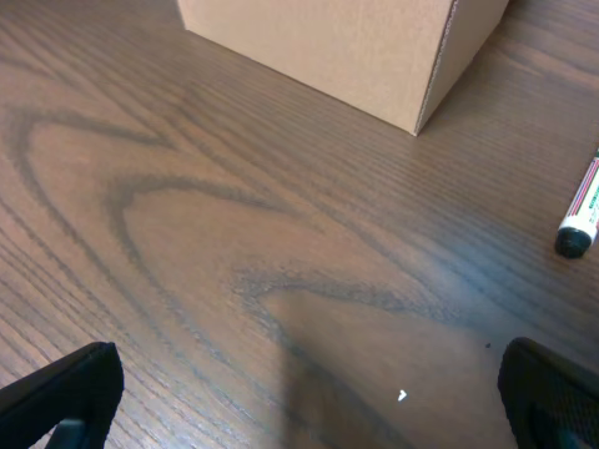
you're the gripper. is the marker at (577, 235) less than 8 cm from your fingertips? Write 1 for yes and 0 for no.
=> 0
I need the distance between the fingertips and the box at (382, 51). [cm]
=> 17.2
